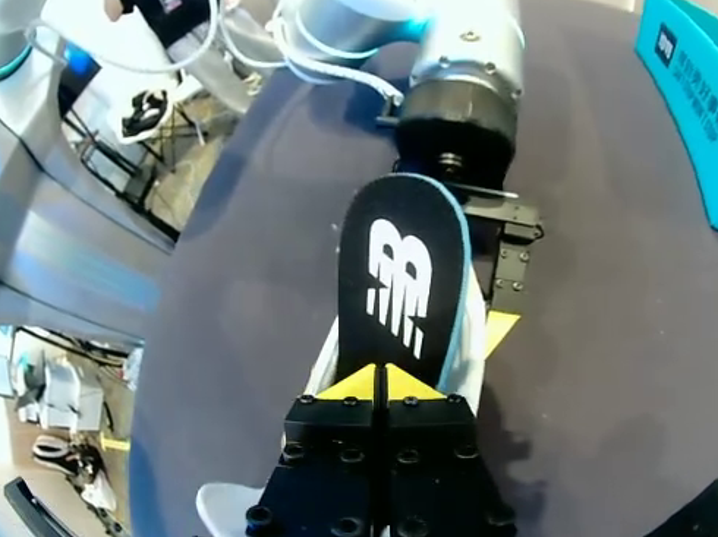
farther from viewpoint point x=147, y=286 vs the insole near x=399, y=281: Point x=147, y=286
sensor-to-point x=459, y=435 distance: 71 millimeters
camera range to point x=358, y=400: 90 millimeters
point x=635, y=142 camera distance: 216 millimeters
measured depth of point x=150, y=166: 1969 millimeters
